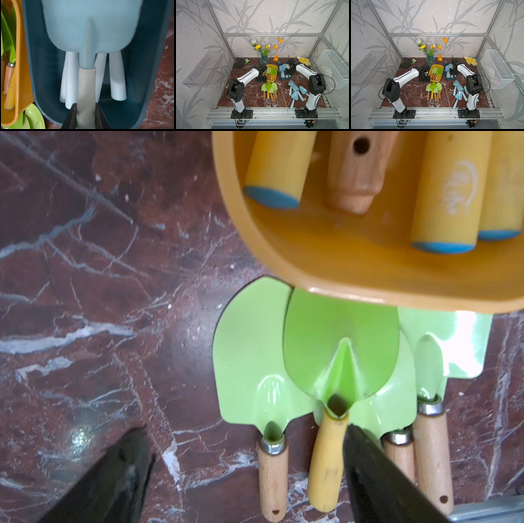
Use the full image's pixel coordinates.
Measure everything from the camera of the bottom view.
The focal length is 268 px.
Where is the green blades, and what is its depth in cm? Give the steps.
Location: (251, 349)
Endpoints: (242, 289), (277, 442)
Apparent size = sqrt((277 - 242)^2 + (442 - 289)^2) = 157 px
True size ≈ 10.9 cm
Distance = focal length * true size / apparent size = 268 * 10.9 / 157 = 18.6 cm
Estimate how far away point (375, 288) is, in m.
0.099
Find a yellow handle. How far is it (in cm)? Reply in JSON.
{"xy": [326, 464], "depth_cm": 19.7}
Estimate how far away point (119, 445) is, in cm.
8.2
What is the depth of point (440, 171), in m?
0.114
